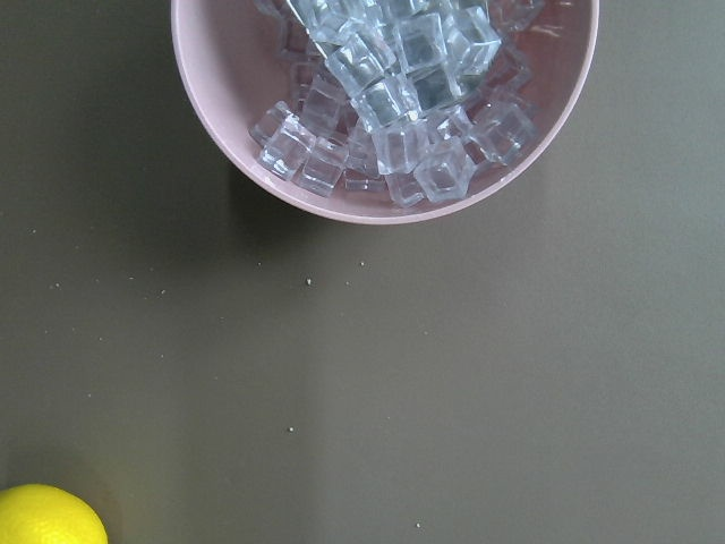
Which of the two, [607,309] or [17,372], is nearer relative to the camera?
[607,309]

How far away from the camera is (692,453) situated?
13.32 inches

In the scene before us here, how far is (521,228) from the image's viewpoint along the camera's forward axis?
338mm

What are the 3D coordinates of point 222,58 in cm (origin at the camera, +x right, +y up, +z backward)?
(-7.6, 11.5, -28.3)

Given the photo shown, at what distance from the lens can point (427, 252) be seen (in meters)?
0.342

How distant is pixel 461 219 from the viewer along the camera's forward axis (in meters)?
0.340

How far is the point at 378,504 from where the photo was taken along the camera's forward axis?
351 mm

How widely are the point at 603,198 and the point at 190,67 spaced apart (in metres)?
0.256

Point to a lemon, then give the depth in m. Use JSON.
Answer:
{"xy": [45, 516], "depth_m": 0.315}

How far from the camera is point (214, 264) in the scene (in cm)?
34.9

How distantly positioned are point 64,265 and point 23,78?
129 millimetres

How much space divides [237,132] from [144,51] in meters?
0.127

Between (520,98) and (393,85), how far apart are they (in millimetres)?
74

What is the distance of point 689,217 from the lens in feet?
1.090

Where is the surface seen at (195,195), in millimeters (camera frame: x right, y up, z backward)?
(-112, 50, -348)

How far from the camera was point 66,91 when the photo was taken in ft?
1.149
